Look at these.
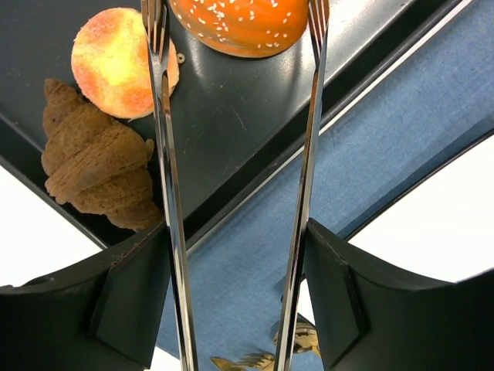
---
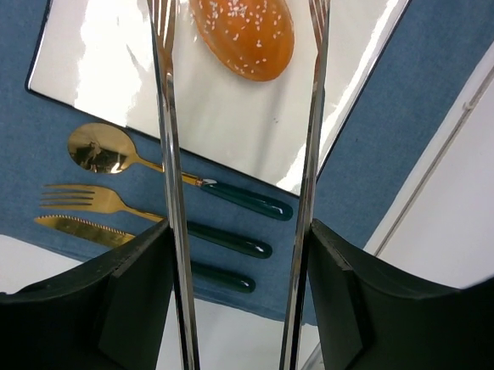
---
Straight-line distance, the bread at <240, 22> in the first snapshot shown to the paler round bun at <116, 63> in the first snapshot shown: 0.08 metres.
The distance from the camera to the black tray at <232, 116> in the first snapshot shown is 0.22 metres.
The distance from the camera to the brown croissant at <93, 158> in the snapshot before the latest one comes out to 0.19 metres.
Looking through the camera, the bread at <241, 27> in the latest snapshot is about 0.19 metres away.
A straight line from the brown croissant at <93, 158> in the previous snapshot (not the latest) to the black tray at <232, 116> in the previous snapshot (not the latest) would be 0.10 metres long.
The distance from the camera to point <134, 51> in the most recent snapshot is 0.23 metres.
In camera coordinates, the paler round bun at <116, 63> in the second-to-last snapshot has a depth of 0.18 metres.
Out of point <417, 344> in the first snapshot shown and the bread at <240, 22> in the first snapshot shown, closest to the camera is point <417, 344> in the first snapshot shown.
